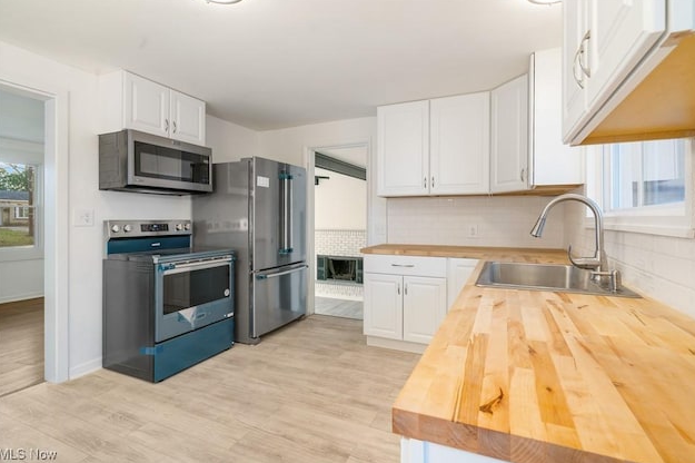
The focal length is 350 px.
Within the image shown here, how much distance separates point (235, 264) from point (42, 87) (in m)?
1.86

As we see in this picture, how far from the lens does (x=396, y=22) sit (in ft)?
6.41

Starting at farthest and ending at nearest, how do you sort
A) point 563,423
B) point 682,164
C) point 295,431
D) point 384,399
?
point 384,399, point 295,431, point 682,164, point 563,423

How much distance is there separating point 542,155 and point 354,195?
200 inches

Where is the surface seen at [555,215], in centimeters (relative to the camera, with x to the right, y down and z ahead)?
(183, -14, 303)

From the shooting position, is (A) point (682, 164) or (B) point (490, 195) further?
(B) point (490, 195)

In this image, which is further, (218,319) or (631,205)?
(218,319)

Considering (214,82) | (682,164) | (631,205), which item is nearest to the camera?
(682,164)

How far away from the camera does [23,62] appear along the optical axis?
2.27m

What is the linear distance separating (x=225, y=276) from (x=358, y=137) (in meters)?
2.02

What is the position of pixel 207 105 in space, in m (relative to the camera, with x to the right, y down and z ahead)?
(-1.34, -1.21, 3.34)

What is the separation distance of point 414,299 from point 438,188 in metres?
1.03

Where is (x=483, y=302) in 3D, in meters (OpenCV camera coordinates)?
(0.45, 0.23, 1.14)

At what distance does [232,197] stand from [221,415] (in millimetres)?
1863

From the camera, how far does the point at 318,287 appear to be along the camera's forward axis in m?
6.44

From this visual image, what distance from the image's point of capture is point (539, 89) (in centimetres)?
234

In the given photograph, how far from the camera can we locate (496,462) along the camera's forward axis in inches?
18.4

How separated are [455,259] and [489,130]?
1150 mm

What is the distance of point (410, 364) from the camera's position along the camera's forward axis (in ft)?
9.03

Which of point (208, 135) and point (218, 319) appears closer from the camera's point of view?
point (218, 319)

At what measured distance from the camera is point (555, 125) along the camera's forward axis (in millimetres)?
2327

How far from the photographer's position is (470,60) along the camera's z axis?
2.42 m

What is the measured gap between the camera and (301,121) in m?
3.95
